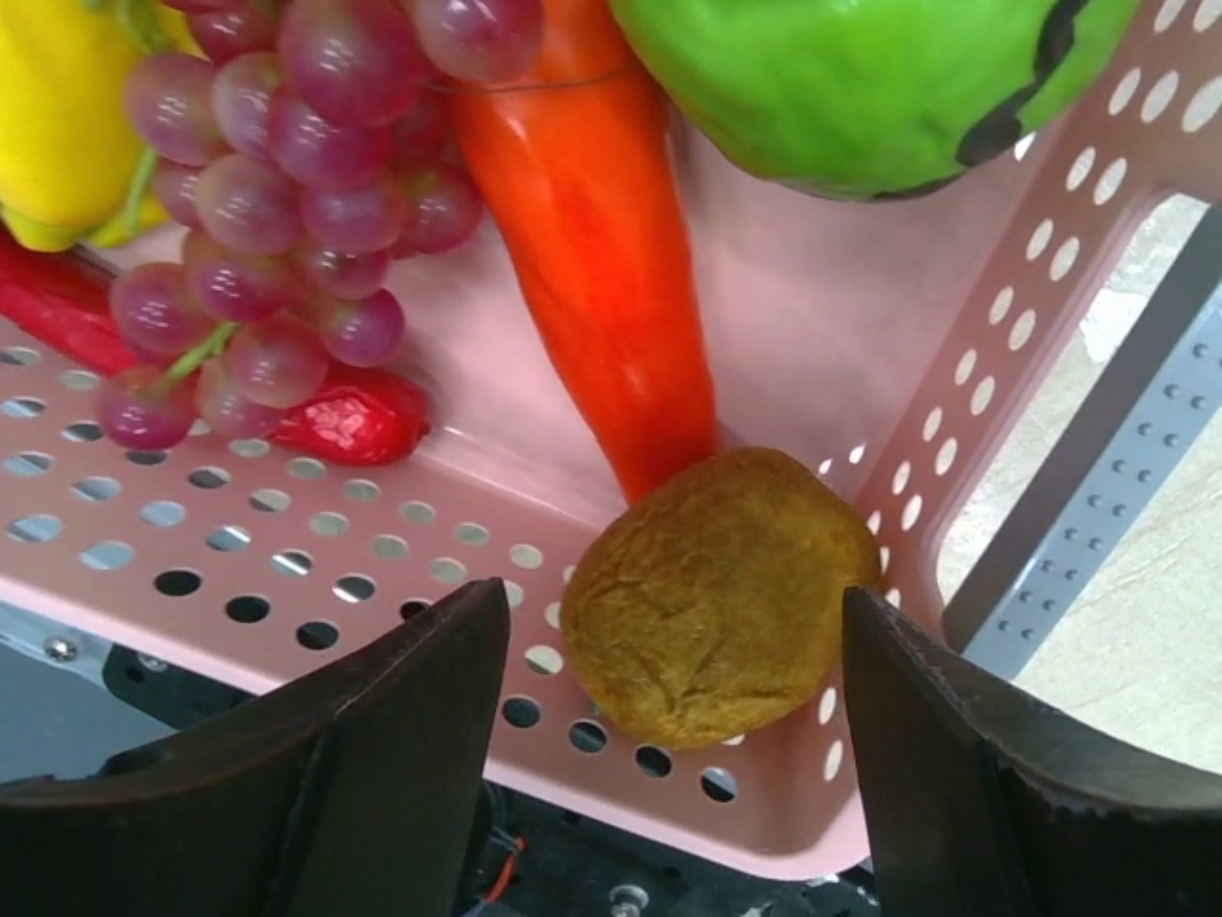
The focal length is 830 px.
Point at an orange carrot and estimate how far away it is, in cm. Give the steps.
Pixel: (600, 249)
Edges: (520, 281), (680, 213)
Span in pixels = √((680 - 520)² + (281 - 213)²) = 174 px
Real span ≈ 3.6 cm
Depth = focal length × real span / span in pixels = 830 × 3.6 / 174 = 17.2 cm
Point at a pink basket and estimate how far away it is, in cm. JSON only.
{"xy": [1135, 172], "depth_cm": 13.8}
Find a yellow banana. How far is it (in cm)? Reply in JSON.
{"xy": [8, 115], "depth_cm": 13.5}
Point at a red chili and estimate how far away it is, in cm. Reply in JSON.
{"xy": [65, 316], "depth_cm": 18.9}
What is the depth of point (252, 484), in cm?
19.7
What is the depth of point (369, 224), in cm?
14.6
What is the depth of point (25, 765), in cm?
30.7
